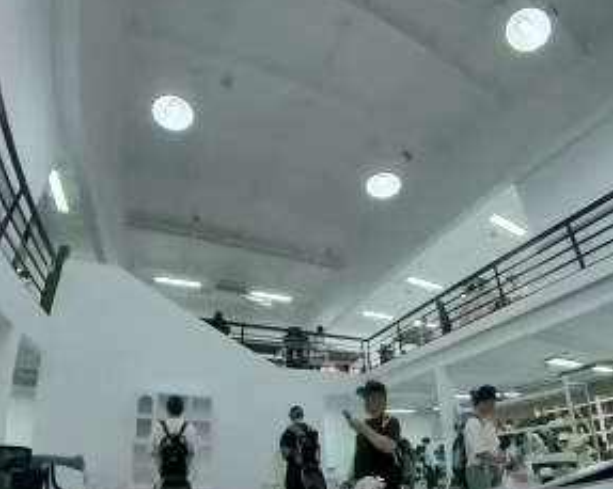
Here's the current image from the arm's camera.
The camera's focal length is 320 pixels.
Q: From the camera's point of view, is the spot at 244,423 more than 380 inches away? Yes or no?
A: no
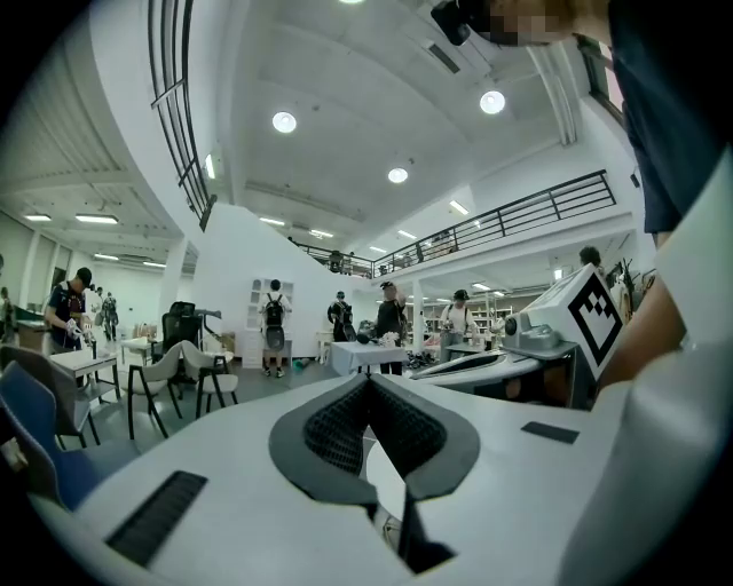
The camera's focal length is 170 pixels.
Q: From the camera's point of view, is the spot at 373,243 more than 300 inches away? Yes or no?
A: yes
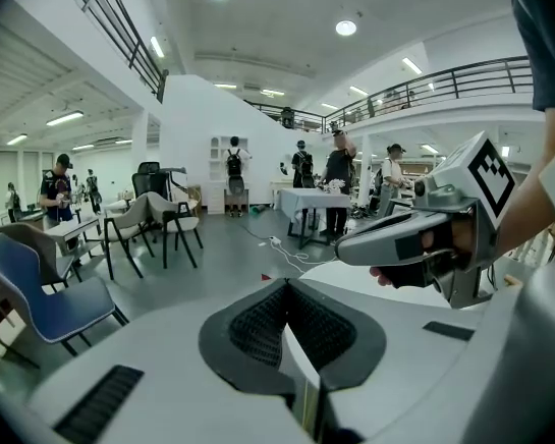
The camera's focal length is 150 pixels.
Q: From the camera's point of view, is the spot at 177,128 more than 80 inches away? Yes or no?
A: yes
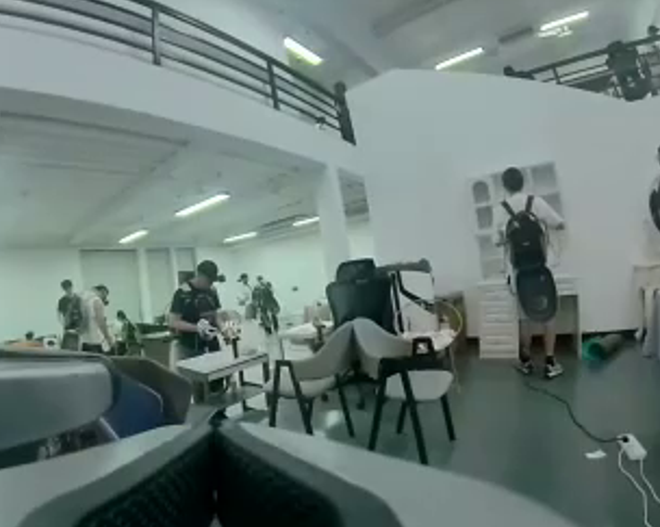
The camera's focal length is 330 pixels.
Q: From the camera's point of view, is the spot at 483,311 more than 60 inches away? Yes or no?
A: yes
